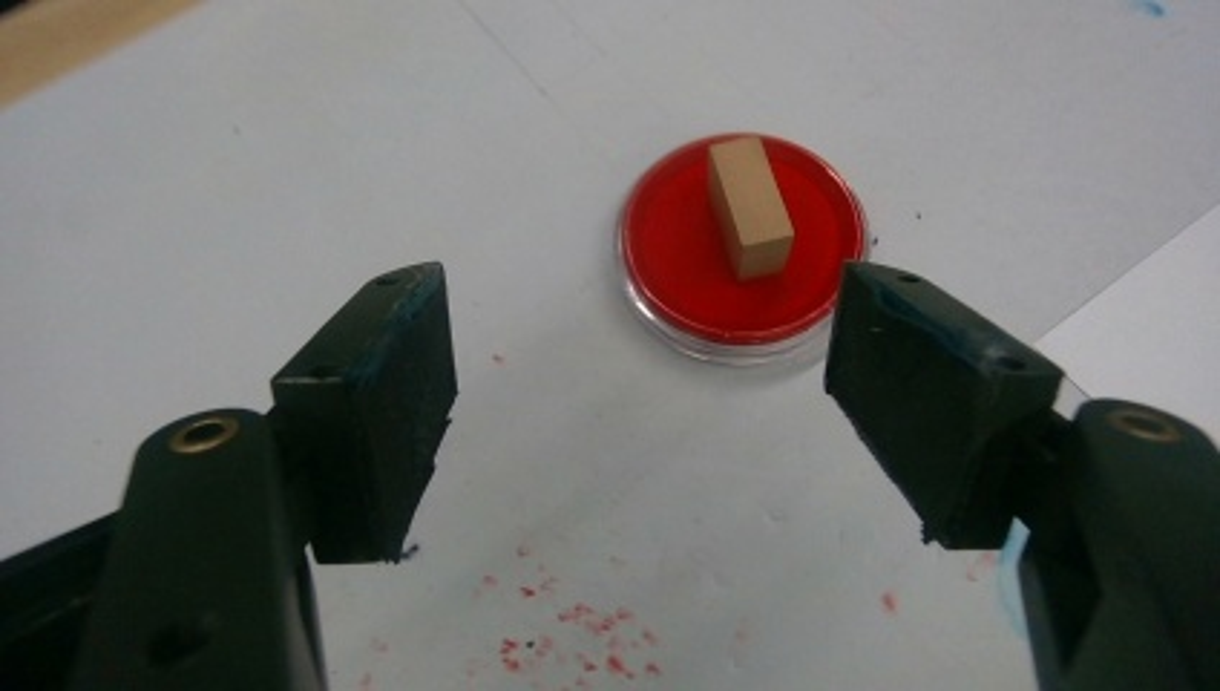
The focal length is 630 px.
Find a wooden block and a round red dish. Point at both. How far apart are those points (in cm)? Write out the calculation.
Wooden block: at (746, 202), depth ~ 17.6 cm
Round red dish: at (726, 312), depth ~ 18.9 cm
Offset in the image plane ~ 3.0 cm
Depth offset = 18.9 - 17.6 = 1.3 cm
Total distance = sqrt(offset in the image plane**2 + depth offset**2) = sqrt(3.0**2 + 1.3**2) = 3.3 cm
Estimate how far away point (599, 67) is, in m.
0.25
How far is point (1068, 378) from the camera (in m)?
0.18
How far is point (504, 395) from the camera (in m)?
0.20
